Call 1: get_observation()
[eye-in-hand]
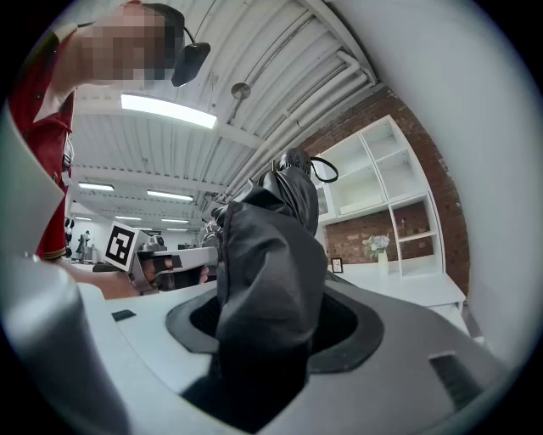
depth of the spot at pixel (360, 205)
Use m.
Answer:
0.86
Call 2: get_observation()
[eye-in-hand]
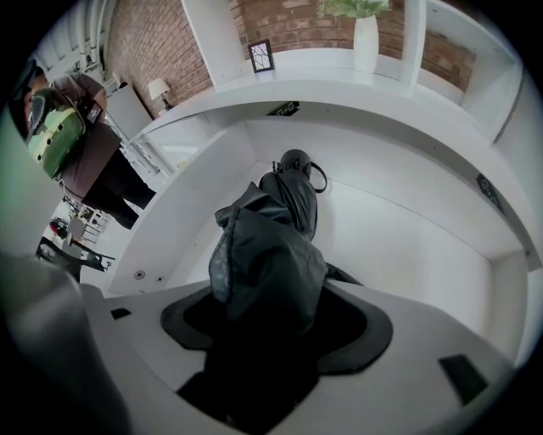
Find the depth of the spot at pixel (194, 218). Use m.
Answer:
0.15
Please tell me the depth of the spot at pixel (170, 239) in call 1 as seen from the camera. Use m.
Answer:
4.06
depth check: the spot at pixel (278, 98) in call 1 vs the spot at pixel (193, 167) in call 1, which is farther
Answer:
spot at pixel (193, 167) in call 1
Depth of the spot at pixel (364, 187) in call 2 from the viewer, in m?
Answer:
0.14
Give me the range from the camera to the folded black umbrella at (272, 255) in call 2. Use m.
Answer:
0.08
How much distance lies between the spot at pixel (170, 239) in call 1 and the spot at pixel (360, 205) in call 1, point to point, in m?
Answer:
5.63
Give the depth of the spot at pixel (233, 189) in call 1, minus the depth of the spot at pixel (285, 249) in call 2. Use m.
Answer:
3.03
